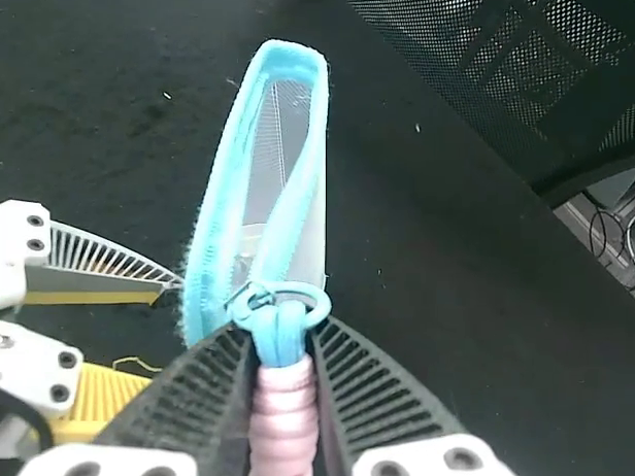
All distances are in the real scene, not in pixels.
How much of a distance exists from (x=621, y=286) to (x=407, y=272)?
0.709ft

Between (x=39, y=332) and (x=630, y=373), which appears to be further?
(x=630, y=373)

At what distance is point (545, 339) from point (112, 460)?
39.5 centimetres

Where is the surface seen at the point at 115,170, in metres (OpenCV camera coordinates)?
(-0.156, -0.052, 0.362)

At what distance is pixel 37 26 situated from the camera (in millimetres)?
394

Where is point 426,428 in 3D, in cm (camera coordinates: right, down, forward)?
(2.0, 3.4, 8.5)

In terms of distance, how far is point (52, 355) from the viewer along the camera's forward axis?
13.0cm

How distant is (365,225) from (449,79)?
254 mm

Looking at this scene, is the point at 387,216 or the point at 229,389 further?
the point at 387,216

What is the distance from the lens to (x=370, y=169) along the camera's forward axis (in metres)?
0.42

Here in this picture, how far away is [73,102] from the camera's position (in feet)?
1.23

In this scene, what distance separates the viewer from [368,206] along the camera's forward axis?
15.89 inches

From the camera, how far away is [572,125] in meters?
0.50

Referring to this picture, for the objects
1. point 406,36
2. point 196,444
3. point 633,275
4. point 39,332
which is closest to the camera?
point 196,444

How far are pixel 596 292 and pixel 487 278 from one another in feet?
0.37

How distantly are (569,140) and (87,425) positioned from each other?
0.53m

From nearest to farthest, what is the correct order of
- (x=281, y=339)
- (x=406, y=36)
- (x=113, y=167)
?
1. (x=281, y=339)
2. (x=113, y=167)
3. (x=406, y=36)

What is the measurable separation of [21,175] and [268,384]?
319mm

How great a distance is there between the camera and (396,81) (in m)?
0.48

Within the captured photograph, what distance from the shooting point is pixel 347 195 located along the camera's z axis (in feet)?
1.32

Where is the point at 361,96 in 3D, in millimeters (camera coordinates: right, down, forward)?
(43, -139, 456)

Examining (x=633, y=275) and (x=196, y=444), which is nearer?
(x=196, y=444)

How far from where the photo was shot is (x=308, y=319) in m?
0.11
